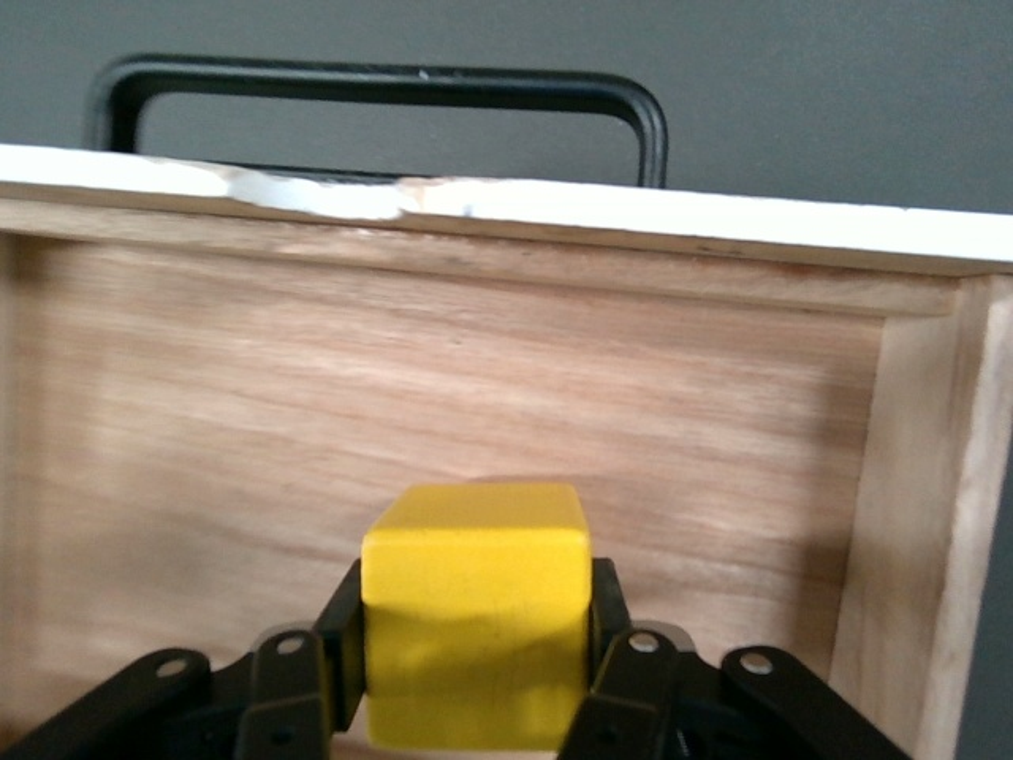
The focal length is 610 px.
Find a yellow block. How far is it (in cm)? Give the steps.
Position in the image: (477, 569)
Endpoints: (366, 615), (588, 615)
Size in pixels = 588 - 366 = 222 px
True size ~ 4.8 cm
Distance = focal length * true size / size in pixels = 610 * 4.8 / 222 = 13.2 cm
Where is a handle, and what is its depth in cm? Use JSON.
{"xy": [135, 79], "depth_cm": 18.6}
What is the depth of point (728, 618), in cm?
19.9
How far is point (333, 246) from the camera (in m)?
0.170
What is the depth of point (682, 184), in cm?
27.5
